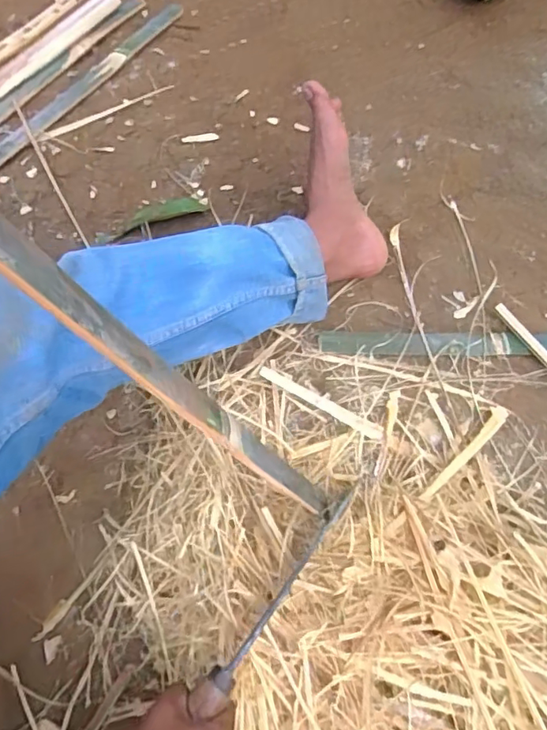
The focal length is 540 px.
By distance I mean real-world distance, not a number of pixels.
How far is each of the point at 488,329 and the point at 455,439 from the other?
14.6cm

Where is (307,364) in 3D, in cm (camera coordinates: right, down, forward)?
(4.2, -0.2, 65.5)

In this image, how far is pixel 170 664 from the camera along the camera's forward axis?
53.9 centimetres

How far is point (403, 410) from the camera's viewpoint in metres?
0.63

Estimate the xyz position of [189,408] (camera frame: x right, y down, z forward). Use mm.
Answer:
(-59, 30, 383)

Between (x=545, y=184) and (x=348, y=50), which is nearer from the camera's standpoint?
(x=545, y=184)

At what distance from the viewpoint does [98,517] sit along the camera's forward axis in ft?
1.97

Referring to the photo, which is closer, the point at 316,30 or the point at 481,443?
the point at 481,443

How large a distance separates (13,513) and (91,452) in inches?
3.97

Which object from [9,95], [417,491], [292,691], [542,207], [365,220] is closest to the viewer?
[292,691]

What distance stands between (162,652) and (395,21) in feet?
3.18

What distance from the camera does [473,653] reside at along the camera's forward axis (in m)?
0.50

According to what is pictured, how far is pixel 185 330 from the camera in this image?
21.25 inches

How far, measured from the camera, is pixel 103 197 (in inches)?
29.38

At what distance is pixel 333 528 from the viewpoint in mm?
577

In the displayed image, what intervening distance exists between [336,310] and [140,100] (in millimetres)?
467

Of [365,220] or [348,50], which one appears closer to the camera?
[365,220]

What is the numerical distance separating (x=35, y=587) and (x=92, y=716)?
13.2 cm

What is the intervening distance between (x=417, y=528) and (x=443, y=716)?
157 millimetres

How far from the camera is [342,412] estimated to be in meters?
0.61

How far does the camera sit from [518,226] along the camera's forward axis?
722 millimetres

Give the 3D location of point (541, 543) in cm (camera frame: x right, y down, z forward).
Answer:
(27.4, 18.1, 55.9)

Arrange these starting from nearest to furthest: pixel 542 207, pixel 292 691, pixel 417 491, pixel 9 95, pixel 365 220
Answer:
1. pixel 292 691
2. pixel 417 491
3. pixel 365 220
4. pixel 542 207
5. pixel 9 95
